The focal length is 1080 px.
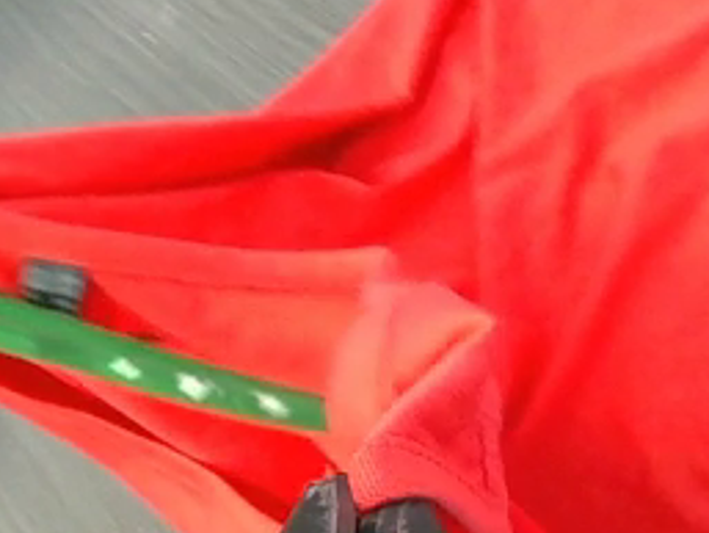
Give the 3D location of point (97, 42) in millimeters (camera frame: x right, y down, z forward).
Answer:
(-161, -139, 705)

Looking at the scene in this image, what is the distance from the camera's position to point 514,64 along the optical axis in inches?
20.67

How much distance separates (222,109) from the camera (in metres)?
0.624

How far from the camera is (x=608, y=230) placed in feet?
1.527

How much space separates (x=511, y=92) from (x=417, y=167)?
57 millimetres

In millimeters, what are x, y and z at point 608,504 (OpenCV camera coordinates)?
(100, 93, 415)

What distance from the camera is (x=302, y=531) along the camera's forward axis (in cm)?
12.0

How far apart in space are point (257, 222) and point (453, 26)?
0.148 m

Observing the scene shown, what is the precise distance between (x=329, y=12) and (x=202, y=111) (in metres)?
0.090

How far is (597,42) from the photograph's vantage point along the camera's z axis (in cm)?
51.3

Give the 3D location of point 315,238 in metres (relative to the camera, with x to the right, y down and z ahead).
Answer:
(-0.017, -0.012, 0.500)

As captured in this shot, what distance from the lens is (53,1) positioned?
747mm

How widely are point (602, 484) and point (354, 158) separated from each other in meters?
0.201

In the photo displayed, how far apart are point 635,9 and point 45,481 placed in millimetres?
376

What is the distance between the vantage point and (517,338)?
457mm

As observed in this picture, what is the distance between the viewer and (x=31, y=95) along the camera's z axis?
0.713 m

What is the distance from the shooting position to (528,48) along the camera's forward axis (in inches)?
20.77
